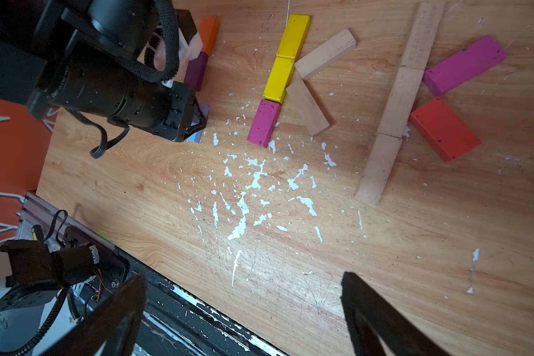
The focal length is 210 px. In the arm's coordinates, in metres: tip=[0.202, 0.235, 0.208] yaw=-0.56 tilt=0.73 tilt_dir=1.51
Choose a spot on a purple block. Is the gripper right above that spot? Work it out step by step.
Purple block: at (470, 62)
Going straight down, the gripper lands at: (304, 232)
Error right in the image ~ 0.178 m
Error up in the image ~ 0.172 m
Image right, in the arm's axes = (cos(yaw), sin(yaw)) = (cos(-0.56), sin(-0.56)) = (0.847, -0.531)
Image up, in the arm's axes = (-sin(yaw), cos(yaw)) = (0.531, 0.847)
Move = error right * image right + error up * image up = 0.178 * (0.847, -0.531) + 0.172 * (0.531, 0.847) = (0.242, 0.051) m
New position = tip + move = (0.202, 0.235) + (0.242, 0.051) = (0.444, 0.286) m
Distance to move = sqrt(0.242**2 + 0.051**2) = 0.247 m
Lined up (within 0.02 m)? 0.247 >= 0.02, so no
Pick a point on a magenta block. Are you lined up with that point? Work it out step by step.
Magenta block: at (267, 112)
Going straight down, the gripper lands at: (304, 232)
Error right in the image ~ -0.043 m
Error up in the image ~ 0.155 m
Image right, in the arm's axes = (cos(yaw), sin(yaw)) = (cos(-0.56), sin(-0.56)) = (0.847, -0.531)
Image up, in the arm's axes = (-sin(yaw), cos(yaw)) = (0.531, 0.847)
Move = error right * image right + error up * image up = -0.043 * (0.847, -0.531) + 0.155 * (0.531, 0.847) = (0.046, 0.154) m
New position = tip + move = (0.202, 0.235) + (0.046, 0.154) = (0.248, 0.389) m
Distance to move = sqrt(0.046**2 + 0.154**2) = 0.161 m
Lined up (within 0.02 m)? 0.161 >= 0.02, so no
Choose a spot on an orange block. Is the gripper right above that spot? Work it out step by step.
Orange block: at (210, 23)
Going straight down, the gripper lands at: (304, 232)
Error right in the image ~ -0.142 m
Error up in the image ~ 0.322 m
Image right, in the arm's axes = (cos(yaw), sin(yaw)) = (cos(-0.56), sin(-0.56)) = (0.847, -0.531)
Image up, in the arm's axes = (-sin(yaw), cos(yaw)) = (0.531, 0.847)
Move = error right * image right + error up * image up = -0.142 * (0.847, -0.531) + 0.322 * (0.531, 0.847) = (0.051, 0.348) m
New position = tip + move = (0.202, 0.235) + (0.051, 0.348) = (0.253, 0.583) m
Distance to move = sqrt(0.051**2 + 0.348**2) = 0.352 m
Lined up (within 0.02 m)? 0.352 >= 0.02, so no
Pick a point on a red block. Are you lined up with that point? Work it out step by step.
Red block: at (449, 136)
Going straight down, the gripper lands at: (304, 232)
Error right in the image ~ 0.153 m
Error up in the image ~ 0.099 m
Image right, in the arm's axes = (cos(yaw), sin(yaw)) = (cos(-0.56), sin(-0.56)) = (0.847, -0.531)
Image up, in the arm's axes = (-sin(yaw), cos(yaw)) = (0.531, 0.847)
Move = error right * image right + error up * image up = 0.153 * (0.847, -0.531) + 0.099 * (0.531, 0.847) = (0.182, 0.003) m
New position = tip + move = (0.202, 0.235) + (0.182, 0.003) = (0.384, 0.238) m
Distance to move = sqrt(0.182**2 + 0.003**2) = 0.182 m
Lined up (within 0.02 m)? 0.182 >= 0.02, so no
